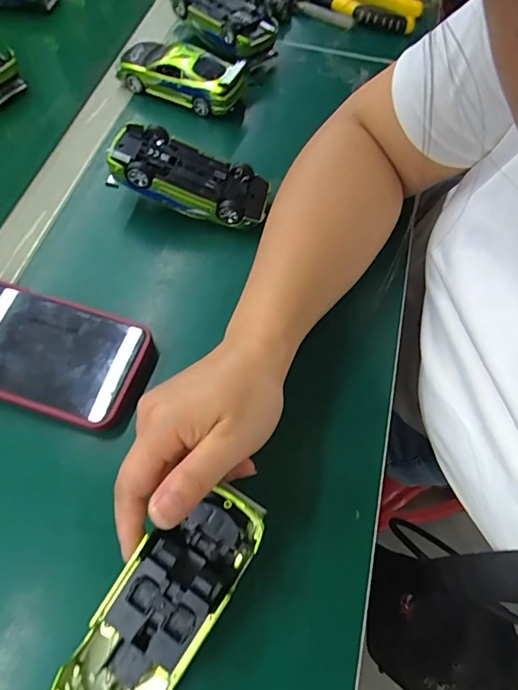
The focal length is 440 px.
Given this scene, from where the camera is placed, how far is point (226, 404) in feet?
0.766

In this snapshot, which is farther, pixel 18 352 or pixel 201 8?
pixel 201 8

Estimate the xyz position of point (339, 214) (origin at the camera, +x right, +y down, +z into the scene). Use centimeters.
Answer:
(5.7, -9.3, 31.5)

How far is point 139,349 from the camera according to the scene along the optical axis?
12.08 inches

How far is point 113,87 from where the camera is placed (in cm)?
45.3

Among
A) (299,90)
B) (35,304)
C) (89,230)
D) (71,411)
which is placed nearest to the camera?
(71,411)

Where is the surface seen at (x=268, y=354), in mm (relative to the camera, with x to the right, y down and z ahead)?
(6, 6, 259)

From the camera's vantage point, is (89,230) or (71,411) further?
(89,230)

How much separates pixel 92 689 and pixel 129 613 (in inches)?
1.87

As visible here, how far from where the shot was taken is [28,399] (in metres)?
0.290

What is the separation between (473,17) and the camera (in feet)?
0.851

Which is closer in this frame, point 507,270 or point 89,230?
point 507,270

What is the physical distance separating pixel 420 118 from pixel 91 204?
0.889ft

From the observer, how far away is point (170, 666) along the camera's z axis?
21.9 cm

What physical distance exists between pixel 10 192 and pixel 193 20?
0.260m

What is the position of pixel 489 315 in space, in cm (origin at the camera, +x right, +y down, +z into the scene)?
(13.5, -1.7, 25.9)

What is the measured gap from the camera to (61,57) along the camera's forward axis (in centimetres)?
57.5

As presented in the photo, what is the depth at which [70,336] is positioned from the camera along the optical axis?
1.016ft

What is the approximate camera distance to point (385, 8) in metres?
0.505

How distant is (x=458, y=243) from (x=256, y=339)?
0.150 metres

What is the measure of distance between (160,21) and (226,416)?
19.22 inches

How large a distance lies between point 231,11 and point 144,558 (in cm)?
50.8

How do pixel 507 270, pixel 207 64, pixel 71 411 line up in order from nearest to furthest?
pixel 507 270
pixel 71 411
pixel 207 64
